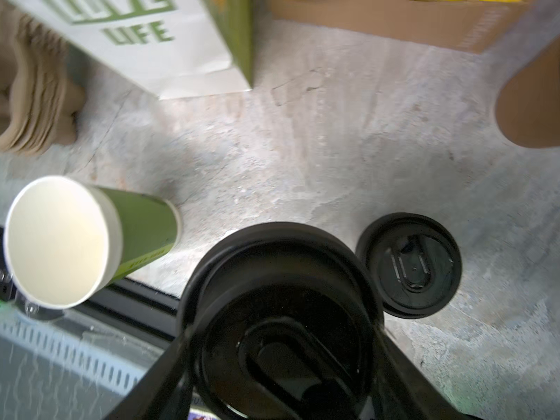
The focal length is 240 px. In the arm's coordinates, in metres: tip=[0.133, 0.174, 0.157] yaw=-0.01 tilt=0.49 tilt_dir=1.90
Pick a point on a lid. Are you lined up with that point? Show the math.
Lid: at (277, 277)
Going straight down, the gripper lands at: (278, 341)
Offset right in the image ≈ 0.002 m
Offset up in the image ≈ 0.029 m
Image right, in the arm's axes = (cos(yaw), sin(yaw)) = (cos(-0.01), sin(-0.01)) = (1.000, -0.010)
Image up, in the arm's axes = (-sin(yaw), cos(yaw)) = (0.010, 1.000)
Move = offset right × image right + offset up × image up = 0.002 × (1.000, -0.010) + 0.029 × (0.010, 1.000) = (0.002, 0.029) m
Target = tip + move = (0.133, 0.174) + (0.002, 0.029) = (0.135, 0.203) m
Distance to move = √(0.002² + 0.029²) = 0.029 m
Lined up (within 0.02 m)? 0.029 ≥ 0.02, so no
